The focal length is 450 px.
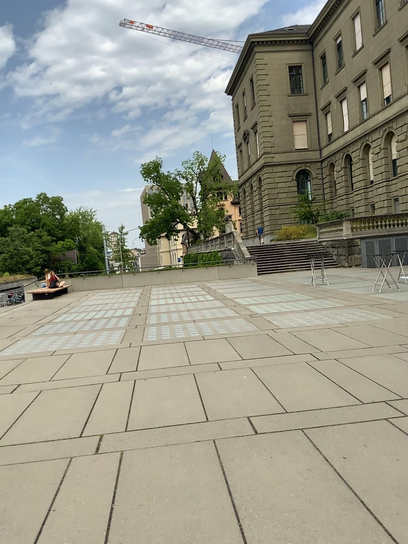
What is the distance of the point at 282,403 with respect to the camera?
172 inches

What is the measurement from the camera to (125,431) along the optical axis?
400 centimetres

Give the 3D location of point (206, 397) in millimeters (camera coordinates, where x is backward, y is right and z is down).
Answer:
(-4758, 14, 1334)

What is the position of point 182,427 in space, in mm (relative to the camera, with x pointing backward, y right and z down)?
(-4012, -196, 1388)

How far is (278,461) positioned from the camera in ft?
10.6

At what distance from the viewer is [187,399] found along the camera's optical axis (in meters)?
4.76

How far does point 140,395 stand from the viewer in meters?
5.00

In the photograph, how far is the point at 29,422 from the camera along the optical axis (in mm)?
4371

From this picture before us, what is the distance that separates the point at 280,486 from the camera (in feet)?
9.52

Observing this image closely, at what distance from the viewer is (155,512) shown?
8.95ft

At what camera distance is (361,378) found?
15.8ft

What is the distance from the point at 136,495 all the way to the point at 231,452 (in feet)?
2.71

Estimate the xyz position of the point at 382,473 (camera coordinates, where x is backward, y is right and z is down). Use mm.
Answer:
(-2963, 1163, 1331)

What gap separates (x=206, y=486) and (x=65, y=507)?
89cm
